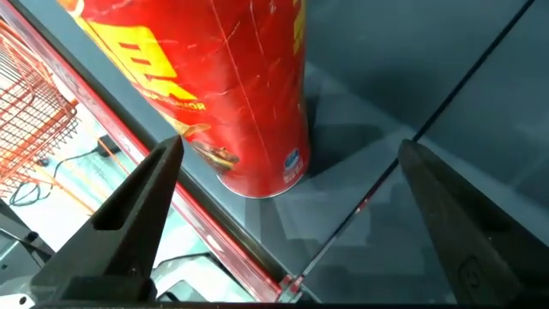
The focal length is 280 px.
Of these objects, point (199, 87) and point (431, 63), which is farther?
point (431, 63)

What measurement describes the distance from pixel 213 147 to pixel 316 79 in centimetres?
13.2

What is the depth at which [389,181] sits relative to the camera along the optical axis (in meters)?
0.180

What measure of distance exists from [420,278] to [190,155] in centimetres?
16.7

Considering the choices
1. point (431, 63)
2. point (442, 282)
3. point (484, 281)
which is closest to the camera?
point (484, 281)

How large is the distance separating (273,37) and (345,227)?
5.04 inches

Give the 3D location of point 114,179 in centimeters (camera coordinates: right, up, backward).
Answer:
(-66.1, -10.8, -116.0)

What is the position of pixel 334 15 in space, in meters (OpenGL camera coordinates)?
(0.054, 0.125, -0.251)

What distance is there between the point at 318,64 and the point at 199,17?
17.7cm

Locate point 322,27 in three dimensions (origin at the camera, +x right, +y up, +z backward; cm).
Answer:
(4.3, 11.1, -24.6)

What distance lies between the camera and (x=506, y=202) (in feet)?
0.547

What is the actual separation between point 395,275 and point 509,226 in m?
0.095

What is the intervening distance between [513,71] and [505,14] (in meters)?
0.058

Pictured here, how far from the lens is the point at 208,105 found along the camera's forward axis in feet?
0.304

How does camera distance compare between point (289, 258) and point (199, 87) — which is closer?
point (199, 87)

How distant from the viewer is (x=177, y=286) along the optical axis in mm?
807

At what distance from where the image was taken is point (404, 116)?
7.85 inches

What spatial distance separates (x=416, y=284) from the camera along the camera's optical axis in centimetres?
15.5

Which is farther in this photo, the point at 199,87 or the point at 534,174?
the point at 534,174

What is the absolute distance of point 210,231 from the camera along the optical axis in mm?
194

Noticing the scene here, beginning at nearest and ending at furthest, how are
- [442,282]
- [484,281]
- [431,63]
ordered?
[484,281] → [442,282] → [431,63]

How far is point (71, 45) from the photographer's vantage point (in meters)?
0.275

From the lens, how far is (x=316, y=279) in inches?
6.39
